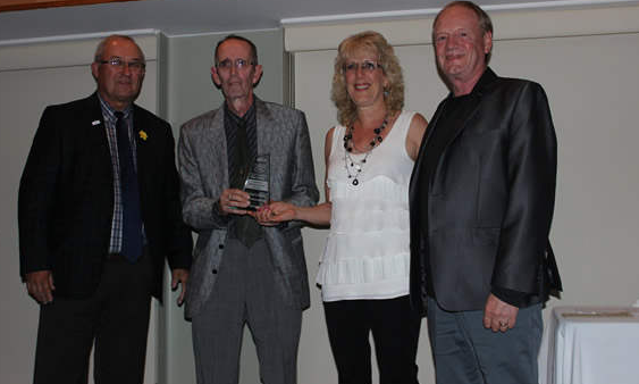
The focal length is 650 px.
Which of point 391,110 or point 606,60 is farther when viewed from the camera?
point 606,60

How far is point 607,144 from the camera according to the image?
11.8ft

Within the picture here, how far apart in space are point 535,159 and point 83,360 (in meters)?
2.22

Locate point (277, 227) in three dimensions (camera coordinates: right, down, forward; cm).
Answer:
(-20, 17, 301)

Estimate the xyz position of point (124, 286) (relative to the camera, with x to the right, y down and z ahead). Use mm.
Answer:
(-936, 454, 3094)

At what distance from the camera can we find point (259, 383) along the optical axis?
12.4 feet

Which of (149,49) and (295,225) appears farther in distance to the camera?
(149,49)

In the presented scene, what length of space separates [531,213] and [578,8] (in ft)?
6.37

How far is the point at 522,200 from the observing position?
214 centimetres

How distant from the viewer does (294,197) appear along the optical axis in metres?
3.05

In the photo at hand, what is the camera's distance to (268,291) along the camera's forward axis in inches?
116

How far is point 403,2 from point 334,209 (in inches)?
54.4

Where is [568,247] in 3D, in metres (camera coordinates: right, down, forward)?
(1.37, 0.30, 3.62)

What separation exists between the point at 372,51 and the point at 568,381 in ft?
5.05

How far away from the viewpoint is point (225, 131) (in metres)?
3.13

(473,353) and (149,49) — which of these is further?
(149,49)

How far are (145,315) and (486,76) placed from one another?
76.6 inches

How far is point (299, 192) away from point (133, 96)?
3.30ft

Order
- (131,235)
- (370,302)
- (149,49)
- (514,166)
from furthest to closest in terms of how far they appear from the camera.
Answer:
(149,49) > (131,235) > (370,302) > (514,166)

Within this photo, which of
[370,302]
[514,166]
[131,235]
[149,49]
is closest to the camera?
[514,166]

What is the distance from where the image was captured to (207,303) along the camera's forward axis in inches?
116

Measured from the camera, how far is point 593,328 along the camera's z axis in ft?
7.70

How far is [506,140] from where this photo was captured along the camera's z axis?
224 centimetres
